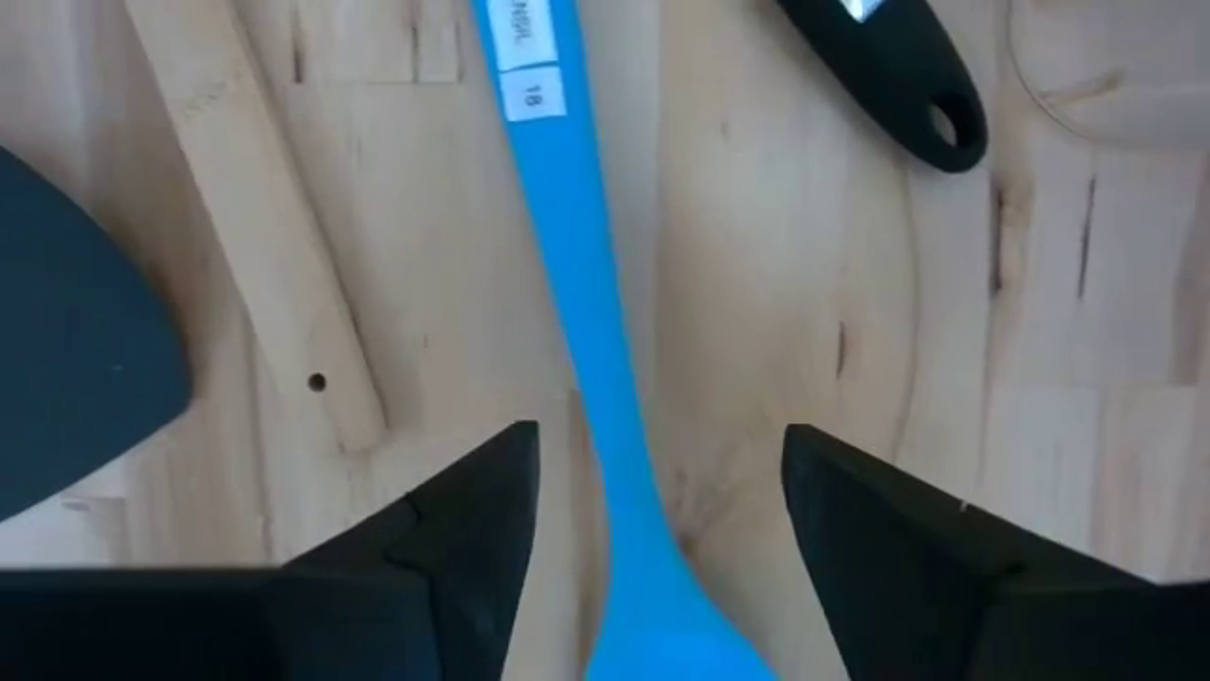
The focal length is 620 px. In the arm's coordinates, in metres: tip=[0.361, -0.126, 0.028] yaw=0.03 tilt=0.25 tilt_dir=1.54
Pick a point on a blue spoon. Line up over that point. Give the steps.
Blue spoon: pixel (577, 324)
Where the gripper would land: (646, 400)
Error right in the picture ≈ -0.016 m
Error up in the picture ≈ 0.020 m
Picture right, in the arm's axes = (cos(yaw), sin(yaw)) = (cos(0.03), sin(0.03)) = (1.000, 0.030)
Picture up, in the arm's axes = (-sin(yaw), cos(yaw)) = (-0.030, 1.000)
Move = error right * picture right + error up * picture up = -0.016 * (1.000, 0.030) + 0.020 * (-0.030, 1.000) = (-0.017, 0.020) m
New position = tip + move = (0.361, -0.126) + (-0.017, 0.020) = (0.344, -0.106) m
Distance to move = sqrt((-0.017)^2 + 0.020^2) = 0.026 m
Already lined up (within 0.02 m)? 0.026 >= 0.02, so no
